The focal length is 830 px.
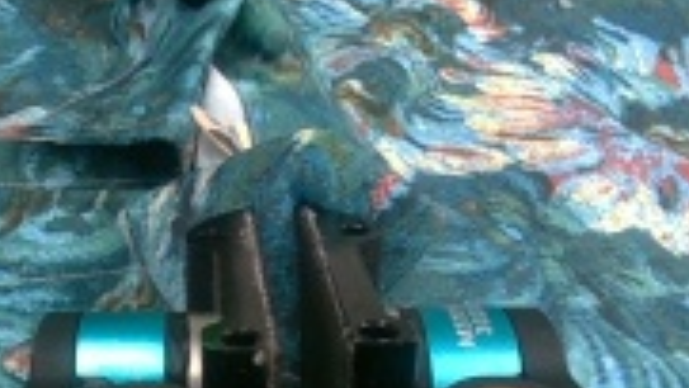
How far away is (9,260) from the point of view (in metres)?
0.167

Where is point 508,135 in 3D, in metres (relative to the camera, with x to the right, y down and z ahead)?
(0.046, -0.016, 0.255)

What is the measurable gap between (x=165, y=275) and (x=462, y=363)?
0.097 metres

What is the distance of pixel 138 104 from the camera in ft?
0.710

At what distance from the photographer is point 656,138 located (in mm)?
273

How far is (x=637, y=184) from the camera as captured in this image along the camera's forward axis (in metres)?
0.250

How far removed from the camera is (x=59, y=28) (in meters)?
0.246

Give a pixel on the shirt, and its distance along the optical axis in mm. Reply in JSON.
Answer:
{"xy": [622, 119], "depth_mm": 280}

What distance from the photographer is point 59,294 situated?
167 millimetres

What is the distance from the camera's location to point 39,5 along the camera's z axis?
25.3 centimetres

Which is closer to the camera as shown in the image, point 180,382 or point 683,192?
point 180,382

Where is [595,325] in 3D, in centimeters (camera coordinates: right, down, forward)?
(5.5, 3.0, 19.6)

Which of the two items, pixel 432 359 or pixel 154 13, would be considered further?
pixel 154 13

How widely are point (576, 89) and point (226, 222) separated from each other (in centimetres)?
20.1

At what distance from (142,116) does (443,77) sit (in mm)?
104

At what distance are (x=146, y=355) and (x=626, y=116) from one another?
22.9 cm

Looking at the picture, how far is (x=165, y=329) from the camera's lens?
0.286 ft

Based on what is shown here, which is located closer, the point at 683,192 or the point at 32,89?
the point at 32,89
